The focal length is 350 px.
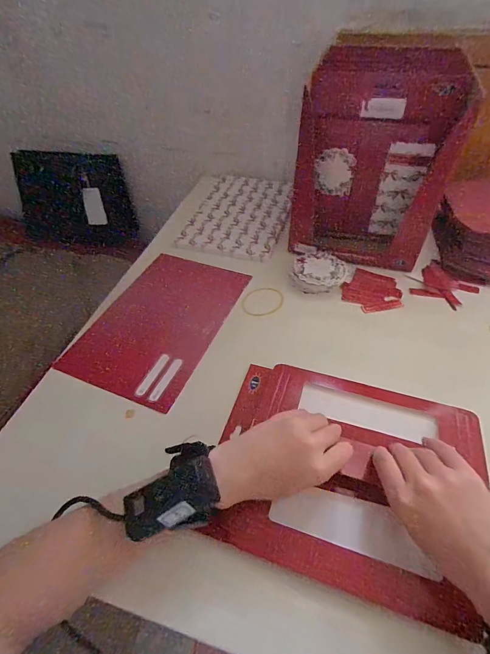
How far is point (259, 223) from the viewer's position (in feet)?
2.088

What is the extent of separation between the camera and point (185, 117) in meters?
0.638

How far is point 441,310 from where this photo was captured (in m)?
0.493

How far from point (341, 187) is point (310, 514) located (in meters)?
0.451

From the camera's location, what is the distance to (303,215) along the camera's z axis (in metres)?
0.557

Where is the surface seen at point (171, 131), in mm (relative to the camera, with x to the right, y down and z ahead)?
(-136, -360, 642)

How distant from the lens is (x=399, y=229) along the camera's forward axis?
53.8 cm

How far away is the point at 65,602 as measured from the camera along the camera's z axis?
275 millimetres

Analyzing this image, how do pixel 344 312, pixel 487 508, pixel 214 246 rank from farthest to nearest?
pixel 214 246 → pixel 344 312 → pixel 487 508

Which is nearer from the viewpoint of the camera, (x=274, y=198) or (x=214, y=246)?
(x=214, y=246)

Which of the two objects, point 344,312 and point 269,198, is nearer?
point 344,312

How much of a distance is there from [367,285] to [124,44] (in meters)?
0.510

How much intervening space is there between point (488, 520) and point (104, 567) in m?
0.303

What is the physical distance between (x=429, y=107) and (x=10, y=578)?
30.16 inches

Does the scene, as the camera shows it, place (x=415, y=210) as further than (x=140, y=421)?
Yes

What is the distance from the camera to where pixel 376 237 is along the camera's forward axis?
55.7 cm

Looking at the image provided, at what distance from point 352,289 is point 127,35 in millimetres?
504

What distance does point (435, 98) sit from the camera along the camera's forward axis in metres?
0.541

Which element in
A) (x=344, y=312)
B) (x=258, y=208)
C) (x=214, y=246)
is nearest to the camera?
(x=344, y=312)

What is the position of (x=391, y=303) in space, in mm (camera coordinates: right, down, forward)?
(212, -34, 502)

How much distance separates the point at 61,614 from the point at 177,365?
0.826 feet

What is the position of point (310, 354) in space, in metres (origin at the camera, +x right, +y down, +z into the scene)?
(0.087, 0.036, 0.461)

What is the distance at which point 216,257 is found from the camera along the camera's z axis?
1.855 feet
